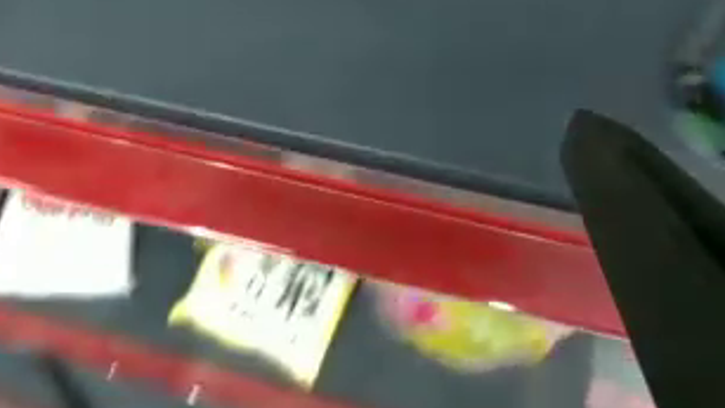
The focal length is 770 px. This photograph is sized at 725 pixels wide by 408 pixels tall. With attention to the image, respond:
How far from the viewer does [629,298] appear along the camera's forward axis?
11.5 cm

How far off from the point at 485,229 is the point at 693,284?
0.522 feet

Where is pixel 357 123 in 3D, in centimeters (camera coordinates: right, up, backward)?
(-0.3, 2.6, -25.9)

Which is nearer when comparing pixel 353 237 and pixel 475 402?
pixel 353 237

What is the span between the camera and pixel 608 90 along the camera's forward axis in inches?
10.69

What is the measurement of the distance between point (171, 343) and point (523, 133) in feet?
1.514

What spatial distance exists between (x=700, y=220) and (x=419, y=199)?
15.2 cm

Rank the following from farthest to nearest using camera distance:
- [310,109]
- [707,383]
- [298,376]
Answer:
[298,376] → [310,109] → [707,383]

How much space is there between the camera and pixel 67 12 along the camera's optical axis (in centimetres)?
27.2

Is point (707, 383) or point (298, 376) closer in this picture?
point (707, 383)

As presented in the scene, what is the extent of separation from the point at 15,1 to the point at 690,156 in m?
0.239

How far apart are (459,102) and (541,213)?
0.044 metres

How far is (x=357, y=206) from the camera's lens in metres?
0.260

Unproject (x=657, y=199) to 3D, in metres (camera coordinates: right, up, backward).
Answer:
(0.037, 0.001, -0.109)

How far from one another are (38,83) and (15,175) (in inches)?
1.60

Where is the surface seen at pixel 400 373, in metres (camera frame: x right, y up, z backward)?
(0.026, -0.136, -0.649)

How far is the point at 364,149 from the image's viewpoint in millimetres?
255

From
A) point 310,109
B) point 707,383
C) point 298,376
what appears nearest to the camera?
point 707,383

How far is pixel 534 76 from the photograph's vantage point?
0.272m

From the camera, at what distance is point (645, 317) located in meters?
0.111

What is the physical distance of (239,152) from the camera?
0.257 metres

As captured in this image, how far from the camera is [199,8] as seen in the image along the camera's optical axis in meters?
0.277

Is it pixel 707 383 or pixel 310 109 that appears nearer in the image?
pixel 707 383
